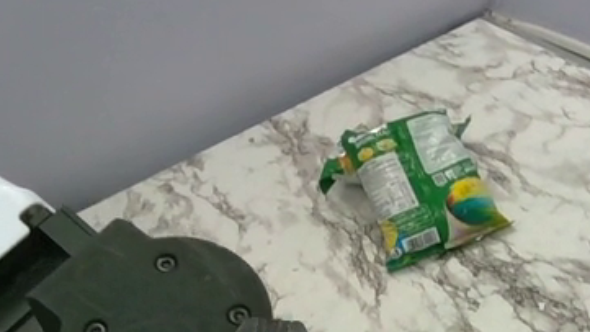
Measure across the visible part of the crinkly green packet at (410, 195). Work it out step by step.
Actual size ≈ 13.8 cm
Edges: (382, 125), (434, 254)
Size in the image = √((434 - 382)² + (254 - 125)²) = 139 px
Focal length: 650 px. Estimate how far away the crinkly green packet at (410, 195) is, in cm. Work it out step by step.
Depth = focal length · actual size / size in the image = 650 · 13.8 / 139 = 64.5 cm
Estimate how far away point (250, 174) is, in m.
0.799
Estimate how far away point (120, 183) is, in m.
0.869
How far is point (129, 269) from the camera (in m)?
0.181
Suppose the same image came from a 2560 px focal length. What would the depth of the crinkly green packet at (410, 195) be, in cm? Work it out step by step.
Depth = focal length · actual size / size in the image = 2560 · 13.8 / 139 = 254.2 cm
